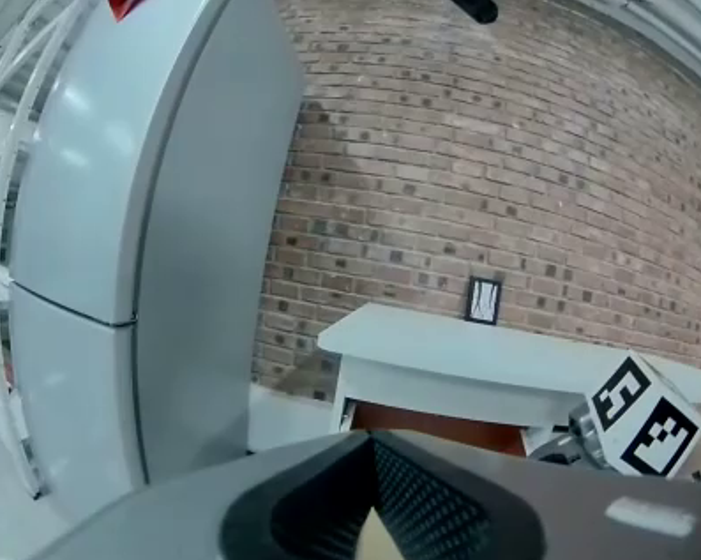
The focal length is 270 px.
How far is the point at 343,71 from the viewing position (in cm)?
90.2

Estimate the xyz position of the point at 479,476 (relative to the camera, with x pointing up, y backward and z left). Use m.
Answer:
(-0.054, -0.057, -0.035)

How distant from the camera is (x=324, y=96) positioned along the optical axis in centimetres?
91.1

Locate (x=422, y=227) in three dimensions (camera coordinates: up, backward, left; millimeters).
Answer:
(179, -860, -239)

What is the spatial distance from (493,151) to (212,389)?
117.0 cm

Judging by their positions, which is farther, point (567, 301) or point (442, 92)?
point (442, 92)

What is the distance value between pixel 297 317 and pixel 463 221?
0.654 metres

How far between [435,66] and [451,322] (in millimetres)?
960

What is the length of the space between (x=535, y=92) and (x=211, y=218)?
121.6 centimetres

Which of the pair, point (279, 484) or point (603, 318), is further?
point (603, 318)

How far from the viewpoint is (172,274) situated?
46.0cm

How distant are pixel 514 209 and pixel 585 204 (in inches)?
12.19

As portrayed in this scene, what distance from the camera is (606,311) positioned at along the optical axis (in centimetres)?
75.7

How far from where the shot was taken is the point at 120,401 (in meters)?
0.344

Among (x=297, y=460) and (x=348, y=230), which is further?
(x=348, y=230)

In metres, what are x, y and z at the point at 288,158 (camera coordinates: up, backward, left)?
(0.447, -0.925, 0.226)

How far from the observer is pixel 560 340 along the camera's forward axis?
0.727m

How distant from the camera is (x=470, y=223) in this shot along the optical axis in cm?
83.9

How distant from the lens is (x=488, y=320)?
0.799m

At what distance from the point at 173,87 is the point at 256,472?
54.3 centimetres

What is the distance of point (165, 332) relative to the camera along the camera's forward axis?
1.493 ft

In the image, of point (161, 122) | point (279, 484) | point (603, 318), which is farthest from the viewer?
point (603, 318)

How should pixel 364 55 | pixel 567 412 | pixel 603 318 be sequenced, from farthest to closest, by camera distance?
pixel 364 55 > pixel 603 318 > pixel 567 412
